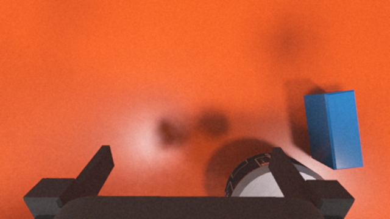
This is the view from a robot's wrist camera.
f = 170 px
What is the depth value of the block at <334, 128>, in cm?
12.6 cm
What is the depth value of pixel <385, 98>, in cm?
15.1 cm
What is the depth value of pixel <160, 157>, in cm?
16.9 cm
What is the depth value of pixel <95, 37>, in cm?
16.9 cm
What is the depth value of pixel <351, 56>, in cm?
15.2 cm
